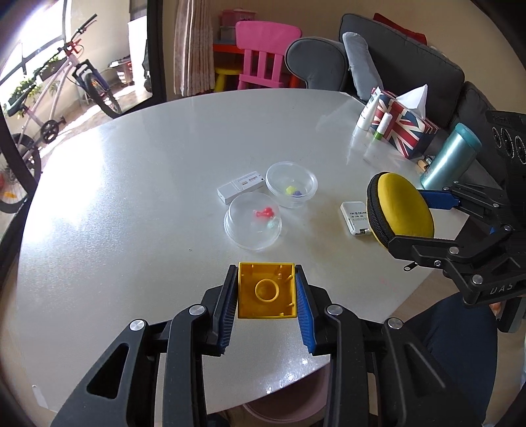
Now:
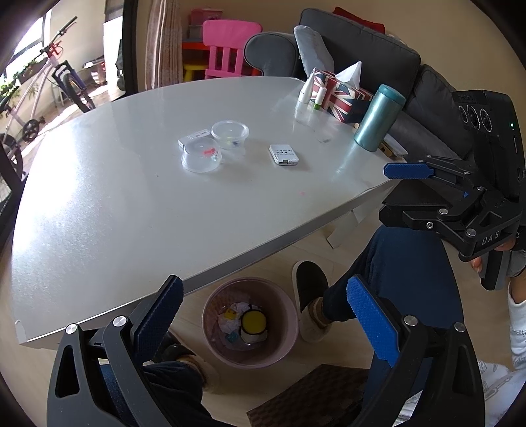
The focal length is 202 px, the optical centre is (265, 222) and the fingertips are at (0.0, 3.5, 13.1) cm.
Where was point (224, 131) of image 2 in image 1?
[284, 181]
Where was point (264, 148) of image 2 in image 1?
[333, 205]
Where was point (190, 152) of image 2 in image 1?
[237, 213]
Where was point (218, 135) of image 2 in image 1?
[275, 188]
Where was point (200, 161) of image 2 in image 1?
[252, 229]
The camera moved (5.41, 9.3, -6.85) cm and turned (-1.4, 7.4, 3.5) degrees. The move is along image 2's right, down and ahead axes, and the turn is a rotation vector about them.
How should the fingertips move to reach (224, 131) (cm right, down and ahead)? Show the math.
Same point in image 1: (284, 181)
Lens distortion: too large to triangulate
Depth ≈ 30.0 cm
Right of the camera ≈ -6.7 cm
Down from the camera ≈ -14.9 cm
Offset = (right, down, depth) - fingertips = (-6.7, -14.9, 30.0) - (0.0, 3.5, 13.1) = (-6.7, -18.4, 16.9) cm
Would the fingertips close on that exact spot? no
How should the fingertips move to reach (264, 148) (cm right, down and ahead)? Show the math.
Same point in image 1: (333, 205)
Lens distortion: too large to triangulate
Depth ≈ 32.2 cm
Right of the camera ≈ -0.2 cm
Down from the camera ≈ -12.5 cm
Offset = (right, down, depth) - fingertips = (-0.2, -12.5, 32.2) - (0.0, 3.5, 13.1) = (-0.2, -16.0, 19.1) cm
Would the fingertips close on that exact spot? no
